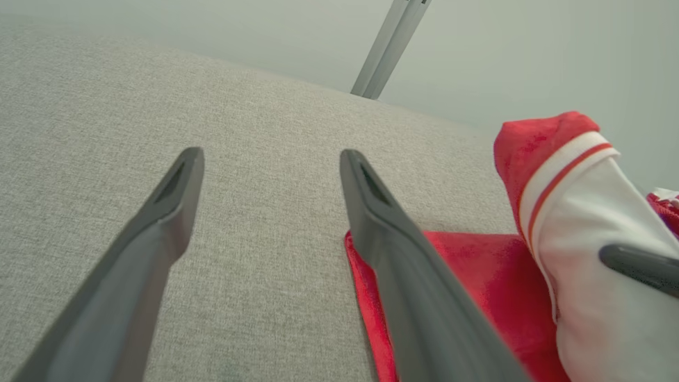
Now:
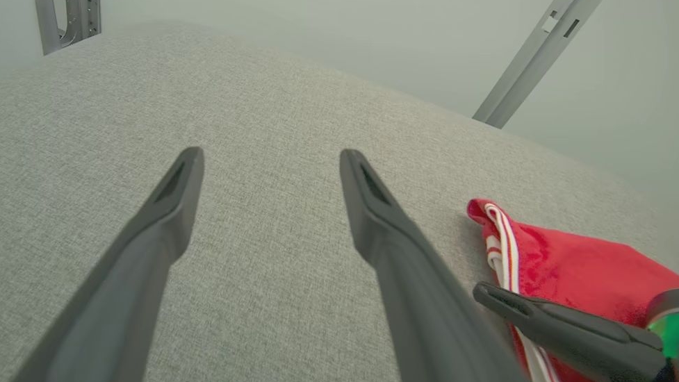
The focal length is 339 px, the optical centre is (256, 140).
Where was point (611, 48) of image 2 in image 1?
[462, 11]
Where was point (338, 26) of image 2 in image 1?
[210, 7]
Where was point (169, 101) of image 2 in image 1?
out of view
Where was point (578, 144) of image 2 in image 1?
[445, 102]
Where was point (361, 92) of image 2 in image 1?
[222, 78]
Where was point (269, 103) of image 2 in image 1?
[100, 105]
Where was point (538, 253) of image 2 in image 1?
hidden
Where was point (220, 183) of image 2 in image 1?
[8, 228]
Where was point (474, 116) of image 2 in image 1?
[354, 87]
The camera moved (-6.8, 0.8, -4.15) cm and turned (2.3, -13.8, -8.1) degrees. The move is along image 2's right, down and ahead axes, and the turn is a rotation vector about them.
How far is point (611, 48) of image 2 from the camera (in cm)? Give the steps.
Same point in image 1: (462, 11)
Lens distortion: too large to triangulate
Depth by eye ≈ 60.4 cm
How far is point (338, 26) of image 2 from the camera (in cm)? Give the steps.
Same point in image 1: (210, 7)
Lens distortion: small
Corrected for the turn = (210, 7) rotated by (-2.3, 13.8, 8.1) degrees = (310, 23)
Disparity in x = 310 - 338 = -28 px
Pixels from centre = 310 - 256 = 54 px
Depth = (focal length · move right - pixels from centre · move ahead) / disparity = (339 · (-6.8) - 54 · (-4.15)) / (-28) = (-2305.2 - (-224.1)) / (-28) = -2081.1 / (-28) = 74.3 cm
